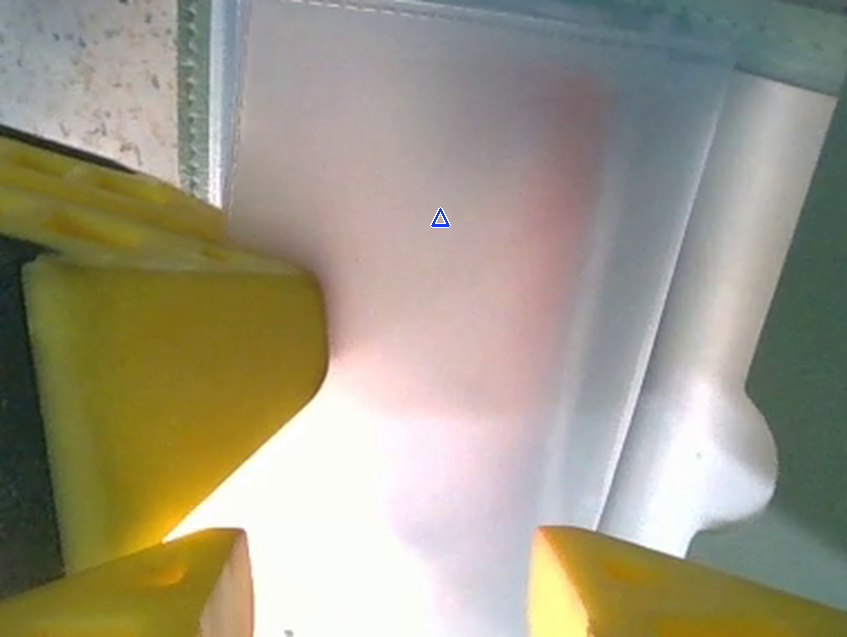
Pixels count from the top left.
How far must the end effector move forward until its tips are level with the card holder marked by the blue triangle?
2 cm

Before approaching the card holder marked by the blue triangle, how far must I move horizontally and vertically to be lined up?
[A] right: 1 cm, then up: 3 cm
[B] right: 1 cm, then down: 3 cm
A

